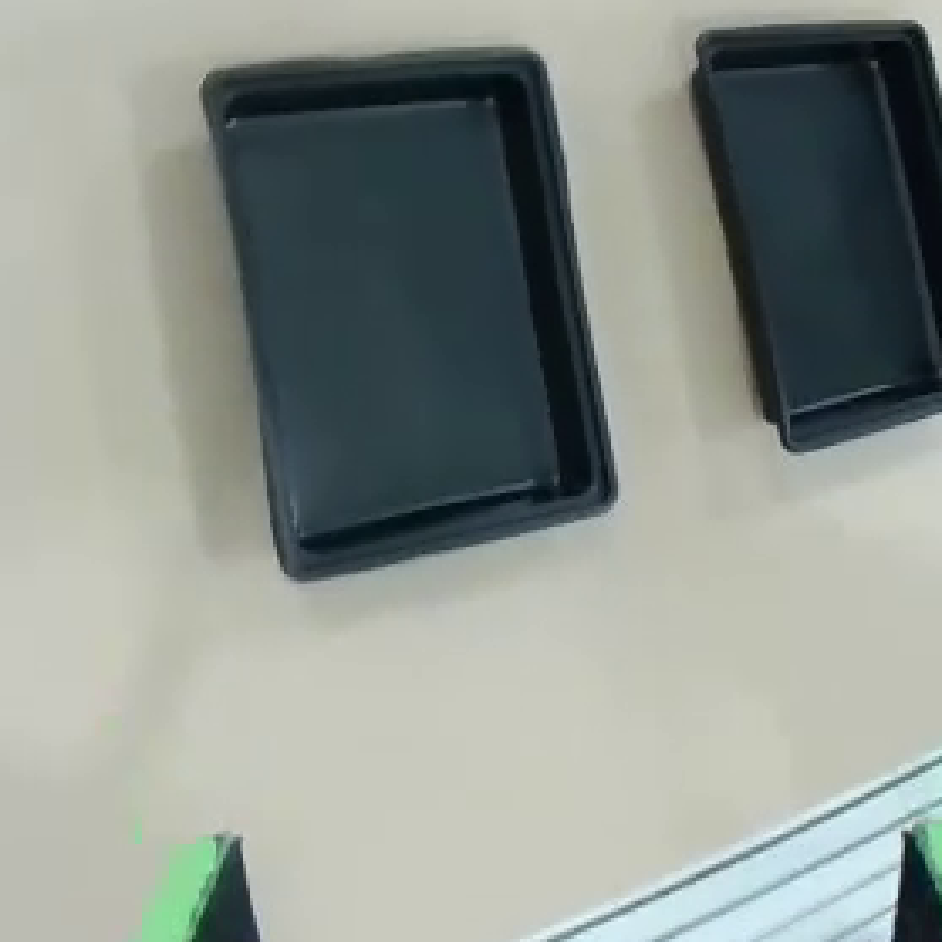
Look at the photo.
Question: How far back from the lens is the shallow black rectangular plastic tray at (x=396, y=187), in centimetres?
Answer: 47.2

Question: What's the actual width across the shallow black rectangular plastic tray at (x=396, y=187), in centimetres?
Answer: 13.0

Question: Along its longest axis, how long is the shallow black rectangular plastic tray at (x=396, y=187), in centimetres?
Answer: 18.9

